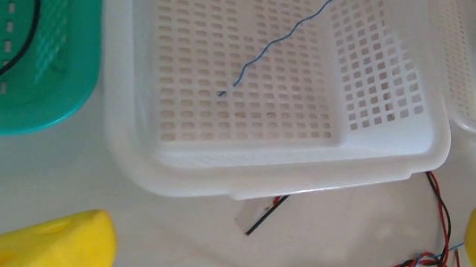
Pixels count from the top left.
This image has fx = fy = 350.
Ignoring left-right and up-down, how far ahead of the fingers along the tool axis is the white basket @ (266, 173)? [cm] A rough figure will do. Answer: Approximately 9cm
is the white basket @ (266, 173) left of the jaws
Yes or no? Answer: Yes
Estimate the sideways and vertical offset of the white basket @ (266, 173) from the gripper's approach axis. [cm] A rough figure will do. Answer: Left by 1cm; down by 5cm
